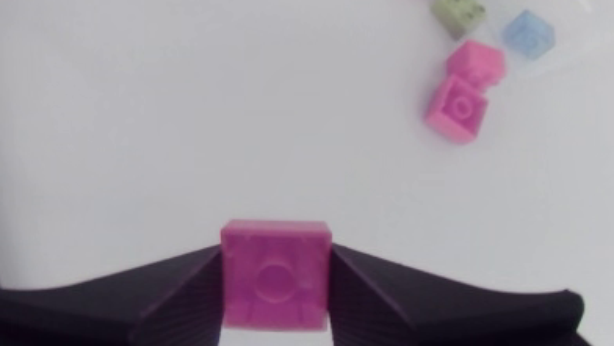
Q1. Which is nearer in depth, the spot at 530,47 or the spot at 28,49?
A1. the spot at 28,49

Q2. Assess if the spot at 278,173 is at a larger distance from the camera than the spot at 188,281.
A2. yes

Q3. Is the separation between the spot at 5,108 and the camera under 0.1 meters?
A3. no

